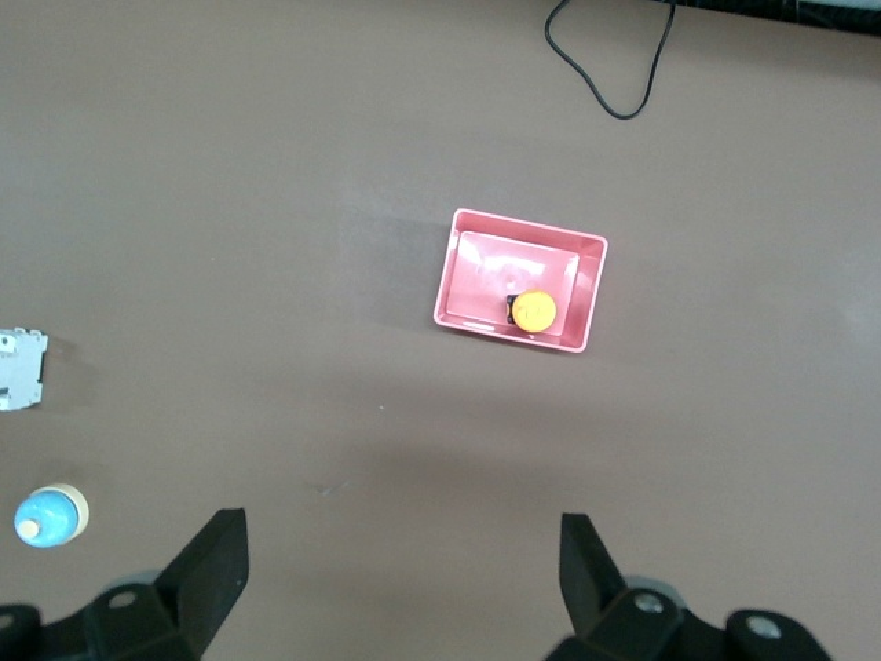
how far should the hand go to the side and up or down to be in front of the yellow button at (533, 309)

Roughly 0.094m right and 0.044m up.

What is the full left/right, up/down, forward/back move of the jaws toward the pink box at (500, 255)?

0.074m right, 0.094m up and 0.407m forward in the gripper frame.

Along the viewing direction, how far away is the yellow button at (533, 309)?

0.481m, roughly.

